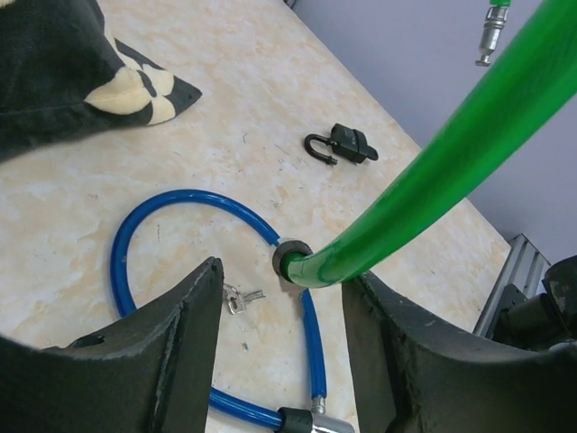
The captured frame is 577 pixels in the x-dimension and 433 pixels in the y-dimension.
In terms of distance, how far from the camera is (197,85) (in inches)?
19.36

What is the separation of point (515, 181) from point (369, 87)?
360 millimetres

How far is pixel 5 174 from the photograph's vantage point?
0.290 metres

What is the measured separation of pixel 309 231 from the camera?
0.442 metres

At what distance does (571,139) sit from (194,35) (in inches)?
25.87

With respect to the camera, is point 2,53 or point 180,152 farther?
point 180,152

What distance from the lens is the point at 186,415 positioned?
3.55 inches

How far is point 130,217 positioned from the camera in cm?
31.7

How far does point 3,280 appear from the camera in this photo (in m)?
0.248

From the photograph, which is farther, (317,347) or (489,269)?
(489,269)

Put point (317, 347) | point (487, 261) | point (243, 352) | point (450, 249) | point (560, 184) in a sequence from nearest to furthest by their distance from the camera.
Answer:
point (243, 352) → point (317, 347) → point (450, 249) → point (487, 261) → point (560, 184)

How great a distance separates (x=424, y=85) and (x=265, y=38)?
0.343 metres

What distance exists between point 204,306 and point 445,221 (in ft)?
1.987

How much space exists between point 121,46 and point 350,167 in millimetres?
337

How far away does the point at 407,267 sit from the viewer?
0.504 meters

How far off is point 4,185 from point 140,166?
110mm

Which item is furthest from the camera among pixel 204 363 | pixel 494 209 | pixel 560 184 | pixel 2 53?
pixel 494 209

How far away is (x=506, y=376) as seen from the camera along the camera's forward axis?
0.038 m

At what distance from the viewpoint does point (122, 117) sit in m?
0.362

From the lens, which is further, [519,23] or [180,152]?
[519,23]

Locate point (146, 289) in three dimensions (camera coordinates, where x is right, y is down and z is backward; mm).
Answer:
(-109, 56, -298)

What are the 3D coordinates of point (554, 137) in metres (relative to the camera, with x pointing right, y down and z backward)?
(0.475, -0.141, -0.697)

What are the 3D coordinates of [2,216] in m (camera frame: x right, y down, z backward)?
(-0.203, 0.000, -0.271)
